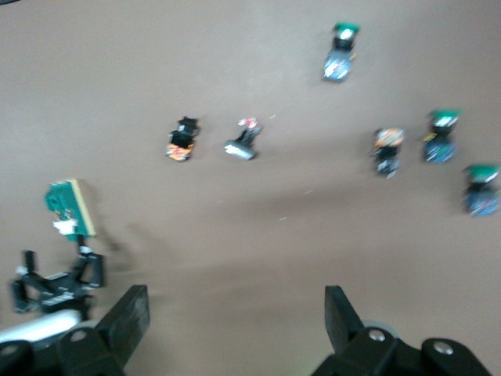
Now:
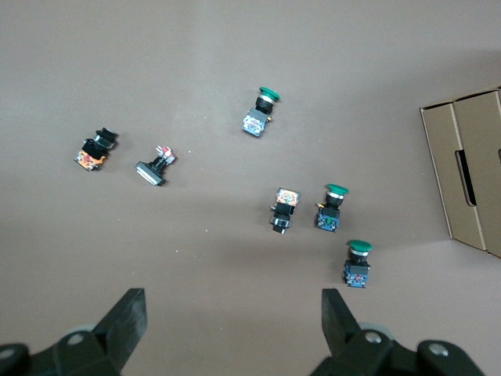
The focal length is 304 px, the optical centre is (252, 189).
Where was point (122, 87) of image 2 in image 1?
[189, 69]
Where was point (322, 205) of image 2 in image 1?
[431, 136]
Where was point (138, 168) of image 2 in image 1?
[227, 147]
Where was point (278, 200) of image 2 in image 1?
[378, 143]
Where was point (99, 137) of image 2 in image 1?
[183, 127]
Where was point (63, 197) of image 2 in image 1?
[164, 193]
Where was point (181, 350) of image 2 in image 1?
[307, 308]
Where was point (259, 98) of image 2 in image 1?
[336, 37]
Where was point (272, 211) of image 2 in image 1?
[373, 156]
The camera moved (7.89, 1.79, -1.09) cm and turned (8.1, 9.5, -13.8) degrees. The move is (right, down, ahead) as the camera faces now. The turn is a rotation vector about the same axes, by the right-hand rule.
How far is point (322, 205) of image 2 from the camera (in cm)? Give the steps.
In image 1: (431, 136)
Lens distortion: small
Without the rotation = (431, 136) rotated by (-8.1, -9.5, 13.8) degrees = (370, 216)
Parallax in x = 370 - 322 = 48 px
Pixels from centre = 370 - 252 = 118 px
Depth = (focal length * move right - pixels from centre * move ahead) / parallax = (304 * 7.89 - 118 * (-1.09)) / 48 = (2398.56 - (-128.62)) / 48 = 2527.18 / 48 = 52.6 cm
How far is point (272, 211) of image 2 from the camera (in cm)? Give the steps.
In image 1: (373, 156)
Lens distortion: small
Without the rotation = (373, 156) rotated by (-8.1, -9.5, 13.8) degrees = (317, 222)
Parallax in x = 317 - 272 = 45 px
Pixels from centre = 317 - 252 = 65 px
Depth = (focal length * move right - pixels from centre * move ahead) / parallax = (304 * 7.89 - 65 * (-1.09)) / 45 = (2398.56 - (-70.85)) / 45 = 2469.41 / 45 = 54.9 cm
